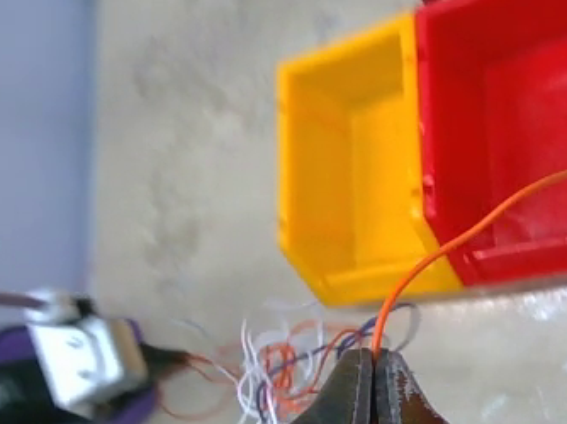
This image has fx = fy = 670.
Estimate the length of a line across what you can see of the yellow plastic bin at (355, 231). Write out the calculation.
Real size ≈ 18.2 cm
Opposite edges: (337, 45), (364, 301)
Apparent size = √((364 − 337)² + (301 − 45)²) = 257 px
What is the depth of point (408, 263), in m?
0.457
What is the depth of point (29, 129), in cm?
78.5
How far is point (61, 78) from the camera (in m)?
0.828
